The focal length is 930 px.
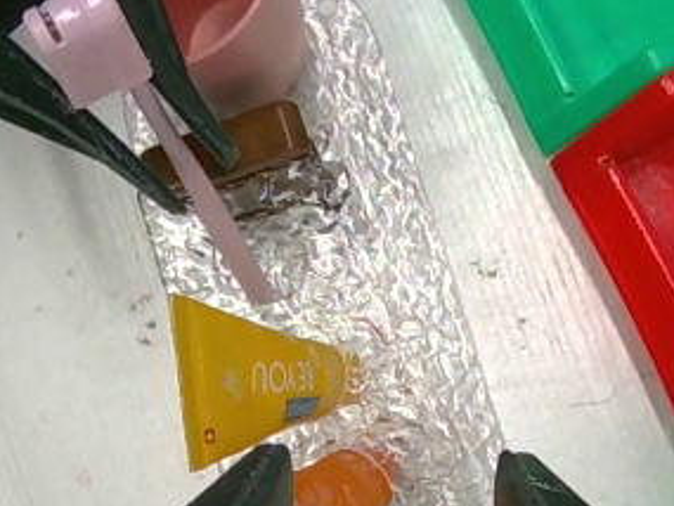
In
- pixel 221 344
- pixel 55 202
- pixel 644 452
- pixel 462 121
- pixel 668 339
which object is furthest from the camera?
pixel 55 202

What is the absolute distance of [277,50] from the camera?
0.355 metres

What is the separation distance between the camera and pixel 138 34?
9.92 inches

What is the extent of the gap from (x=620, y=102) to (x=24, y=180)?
263 mm

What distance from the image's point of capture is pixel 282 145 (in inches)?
13.08

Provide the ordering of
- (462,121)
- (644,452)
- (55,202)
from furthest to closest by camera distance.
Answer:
(55,202), (462,121), (644,452)

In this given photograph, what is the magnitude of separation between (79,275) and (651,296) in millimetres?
247

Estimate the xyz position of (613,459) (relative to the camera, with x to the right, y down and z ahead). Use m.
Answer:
(0.116, 0.087, 0.377)

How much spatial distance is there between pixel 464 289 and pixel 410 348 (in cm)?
3.4

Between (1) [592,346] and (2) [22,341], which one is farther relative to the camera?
(2) [22,341]

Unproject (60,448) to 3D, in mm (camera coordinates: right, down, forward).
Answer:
(-123, 88, 419)

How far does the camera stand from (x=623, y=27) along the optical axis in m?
0.397

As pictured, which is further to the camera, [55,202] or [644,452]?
[55,202]

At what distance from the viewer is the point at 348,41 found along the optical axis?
0.417 m

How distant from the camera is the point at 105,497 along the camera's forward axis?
41.2 centimetres

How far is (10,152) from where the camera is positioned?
0.439m

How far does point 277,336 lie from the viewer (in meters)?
0.296

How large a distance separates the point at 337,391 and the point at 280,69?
0.127 m

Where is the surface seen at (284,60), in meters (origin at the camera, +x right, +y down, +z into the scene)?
(-0.019, -0.073, 0.370)

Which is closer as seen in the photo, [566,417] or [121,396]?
[566,417]

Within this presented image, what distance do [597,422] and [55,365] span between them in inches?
9.43

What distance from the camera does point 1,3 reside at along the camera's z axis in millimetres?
256

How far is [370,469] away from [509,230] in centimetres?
12.8
